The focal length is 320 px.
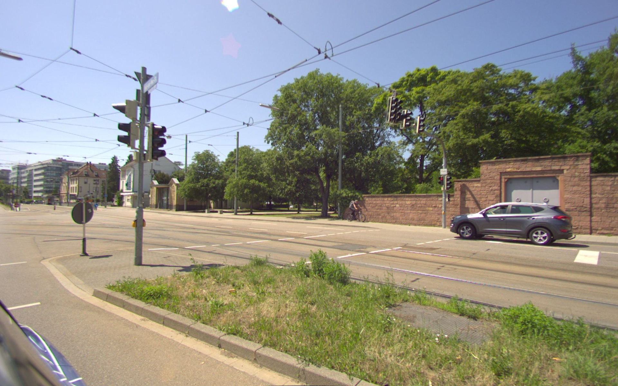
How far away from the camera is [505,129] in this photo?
24.0 metres

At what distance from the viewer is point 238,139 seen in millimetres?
41021

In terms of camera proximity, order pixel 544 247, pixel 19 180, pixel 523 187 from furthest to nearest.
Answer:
pixel 19 180, pixel 523 187, pixel 544 247

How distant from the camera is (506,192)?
18015mm

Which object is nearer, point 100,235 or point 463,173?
point 100,235

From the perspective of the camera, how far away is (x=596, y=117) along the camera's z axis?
84.3 ft

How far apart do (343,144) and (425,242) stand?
14.0 metres

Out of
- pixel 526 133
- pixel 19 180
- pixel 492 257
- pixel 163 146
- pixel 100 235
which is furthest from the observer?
pixel 19 180

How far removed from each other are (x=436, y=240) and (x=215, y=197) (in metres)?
38.2

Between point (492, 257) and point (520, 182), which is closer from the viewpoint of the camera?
point (492, 257)

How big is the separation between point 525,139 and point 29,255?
30975 mm

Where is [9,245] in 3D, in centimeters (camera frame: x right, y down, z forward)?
(-1069, 190, 1167)

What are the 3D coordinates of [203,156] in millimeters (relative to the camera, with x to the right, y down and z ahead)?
(-15371, -5315, 49007)

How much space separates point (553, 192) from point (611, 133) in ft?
49.9

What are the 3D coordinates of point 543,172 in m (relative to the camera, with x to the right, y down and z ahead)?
(12.45, -1.00, 16.68)

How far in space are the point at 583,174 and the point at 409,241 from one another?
9.56 metres

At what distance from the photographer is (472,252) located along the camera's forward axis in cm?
1035

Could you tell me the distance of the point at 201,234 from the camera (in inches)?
686

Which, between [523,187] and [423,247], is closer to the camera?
[423,247]

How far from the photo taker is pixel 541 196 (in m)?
16.9

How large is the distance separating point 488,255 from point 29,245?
15911 mm

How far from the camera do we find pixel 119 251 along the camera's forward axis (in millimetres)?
10360

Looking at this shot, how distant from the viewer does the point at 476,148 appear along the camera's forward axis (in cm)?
2198
